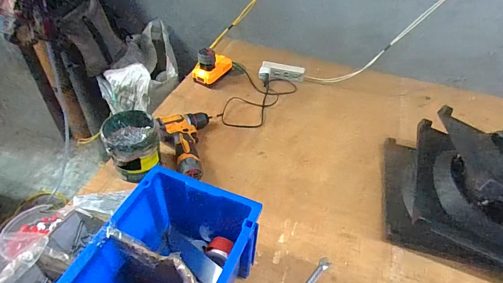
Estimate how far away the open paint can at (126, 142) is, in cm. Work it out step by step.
Edge pixels: (131, 109), (131, 182)
Real span ~ 16.8 cm
Apparent span = 182 - 109 = 73 px
Focal length ~ 320 px
Depth = focal length * real span / apparent span = 320 * 16.8 / 73 = 73.6 cm
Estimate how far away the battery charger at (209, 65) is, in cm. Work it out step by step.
Edge pixels: (197, 54), (232, 68)
Real span ~ 11.9 cm
Apparent span = sqrt((232 - 197)**2 + (68 - 54)**2) = 38 px
Depth = focal length * real span / apparent span = 320 * 11.9 / 38 = 100.2 cm
